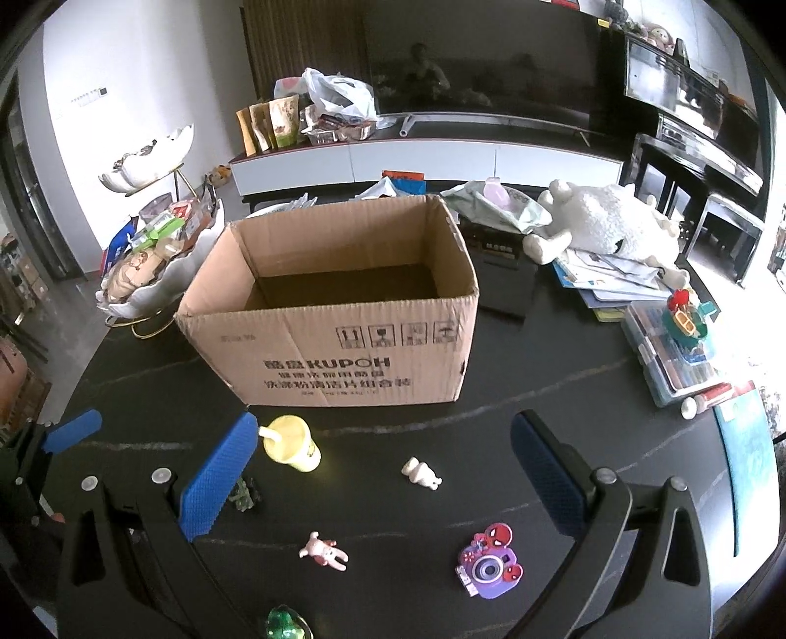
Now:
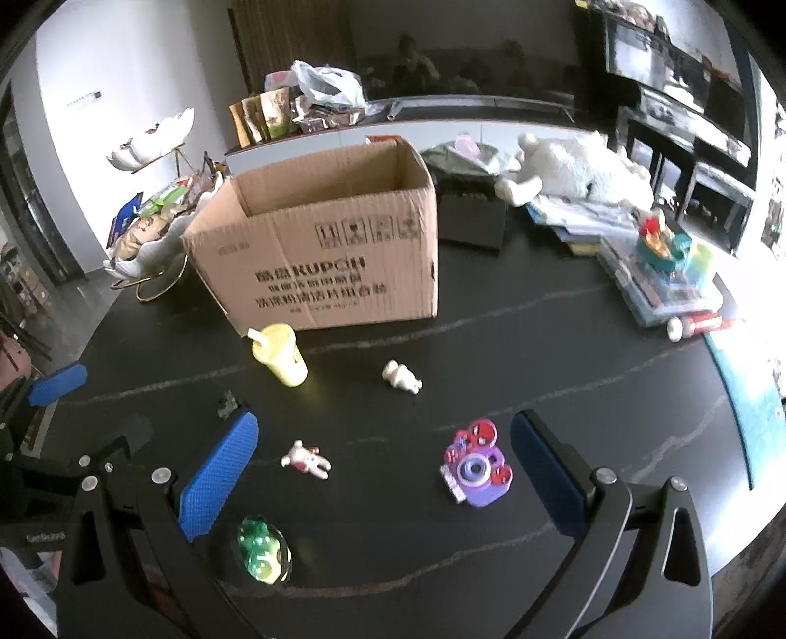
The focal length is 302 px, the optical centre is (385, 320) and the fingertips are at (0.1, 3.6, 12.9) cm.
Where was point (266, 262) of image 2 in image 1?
[276, 353]
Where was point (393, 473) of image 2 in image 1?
[410, 567]
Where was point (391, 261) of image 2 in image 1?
[420, 360]
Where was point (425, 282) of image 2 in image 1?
[453, 376]
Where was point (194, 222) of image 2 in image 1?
[191, 289]
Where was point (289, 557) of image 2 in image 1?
[312, 637]
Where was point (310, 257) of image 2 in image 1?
[327, 354]
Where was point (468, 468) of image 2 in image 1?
[482, 569]
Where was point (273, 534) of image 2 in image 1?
[298, 623]
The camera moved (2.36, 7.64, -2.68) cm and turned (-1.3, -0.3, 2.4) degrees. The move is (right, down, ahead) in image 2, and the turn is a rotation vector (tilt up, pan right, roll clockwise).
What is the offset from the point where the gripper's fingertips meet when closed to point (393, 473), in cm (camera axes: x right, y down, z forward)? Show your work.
Same point in image 1: (410, 567)
Lens distortion: too large to triangulate
Estimated depth: about 22.0 cm
Right of the camera: about 0.6 cm
Down from the camera: about 12.3 cm
From the fingertips = (right, down, depth) - fingertips = (0.6, 12.3, 22.0) - (0.1, 3.6, 12.9) = (0.5, 8.7, 9.1) cm
Between the fingers? no
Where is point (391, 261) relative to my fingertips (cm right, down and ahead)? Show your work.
Same point in image 1: (420, 360)
Lens distortion: small
Corrected for the turn = (420, 360) rotated by (1.3, 0.3, -2.4) degrees = (423, 352)
Shift in y = 352 - 261 = 91 px
Pixels from centre = 352 - 320 = 32 px
Depth = (focal length * move down - pixels from centre * move ahead) / shift = (302 * 7.64 - 32 * (-2.68)) / 91 = (2307.28 - (-85.76)) / 91 = 2393.04 / 91 = 26.3 cm
Right of the camera = (x - centre x) * depth / focal length = (391 - 385) * 26.3 / 302 = 0.5 cm
Down from the camera = (y - centre y) * depth / focal length = (261 - 320) * 26.3 / 302 = -5.1 cm
From the fingertips = (right, down, depth) - fingertips = (0.5, -5.1, 26.3) - (0.1, 3.6, 12.9) = (0.4, -8.7, 13.4) cm
Between the fingers? no
